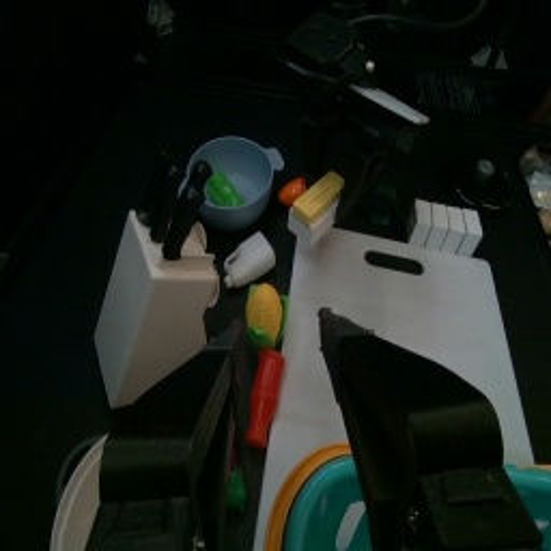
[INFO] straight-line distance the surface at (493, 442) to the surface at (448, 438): 1.0 centimetres
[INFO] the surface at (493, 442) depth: 7.1 centimetres
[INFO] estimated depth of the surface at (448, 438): 7.1 centimetres
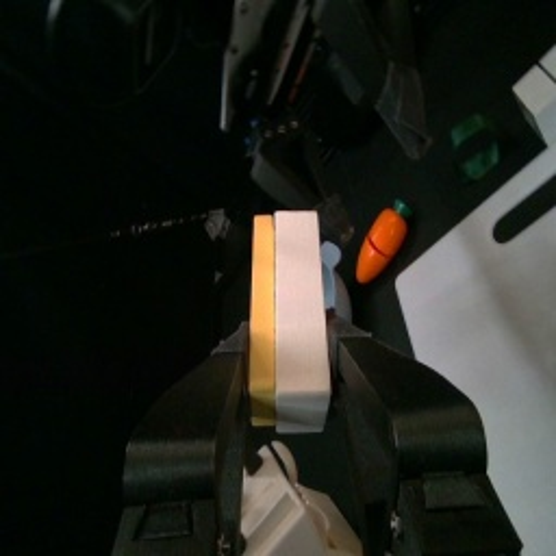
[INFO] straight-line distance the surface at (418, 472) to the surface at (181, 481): 4.9 centimetres
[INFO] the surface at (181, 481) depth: 6.9 centimetres
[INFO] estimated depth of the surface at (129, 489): 6.9 centimetres
